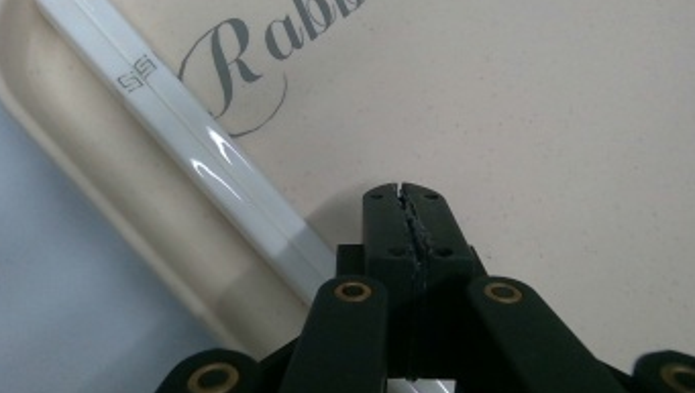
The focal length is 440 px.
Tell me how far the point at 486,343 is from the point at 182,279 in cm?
6.5

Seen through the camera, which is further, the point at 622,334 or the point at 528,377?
the point at 622,334

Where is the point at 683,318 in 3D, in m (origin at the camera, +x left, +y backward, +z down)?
(-0.092, -0.118, 0.034)

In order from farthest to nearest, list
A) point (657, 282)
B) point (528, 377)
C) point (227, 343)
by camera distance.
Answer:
point (657, 282)
point (227, 343)
point (528, 377)

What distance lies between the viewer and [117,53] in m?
0.12

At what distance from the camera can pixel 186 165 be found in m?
0.11

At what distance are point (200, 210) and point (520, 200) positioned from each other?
85 millimetres

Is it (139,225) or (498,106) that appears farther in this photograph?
(498,106)

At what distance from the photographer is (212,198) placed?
4.32 inches

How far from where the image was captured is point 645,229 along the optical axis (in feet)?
0.41

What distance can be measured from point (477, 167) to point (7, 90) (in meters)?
0.12

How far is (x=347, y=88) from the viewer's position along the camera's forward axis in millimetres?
125

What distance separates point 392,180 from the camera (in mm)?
118

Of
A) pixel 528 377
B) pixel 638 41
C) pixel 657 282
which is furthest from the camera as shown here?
pixel 638 41

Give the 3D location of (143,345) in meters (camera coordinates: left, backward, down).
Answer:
(0.045, -0.099, 0.033)

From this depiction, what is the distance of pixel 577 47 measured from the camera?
0.14 meters

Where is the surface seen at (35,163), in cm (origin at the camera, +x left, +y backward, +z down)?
(7.6, -10.8, -0.8)

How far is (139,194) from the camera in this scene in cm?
10.7

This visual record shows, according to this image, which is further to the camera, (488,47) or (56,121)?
(488,47)

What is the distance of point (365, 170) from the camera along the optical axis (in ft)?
0.39

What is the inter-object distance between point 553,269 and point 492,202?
0.02 meters
